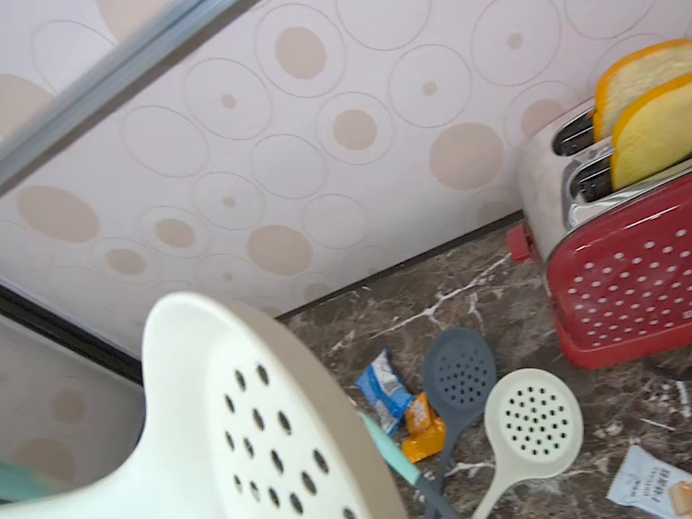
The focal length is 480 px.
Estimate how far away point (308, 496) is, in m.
0.11
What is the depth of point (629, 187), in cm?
39.0
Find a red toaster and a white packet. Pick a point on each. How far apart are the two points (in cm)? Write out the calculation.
Red toaster: at (659, 256), depth ≈ 39.9 cm
White packet: at (654, 487), depth ≈ 43.0 cm
Gap across the image ≈ 19.0 cm
Depth gap = 43.0 - 39.9 = 3.1 cm
Straight-line distance = √(gap across the image² + depth gap²) = √(19.0² + 3.1²) = 19.3 cm
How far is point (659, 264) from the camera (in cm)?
40.4
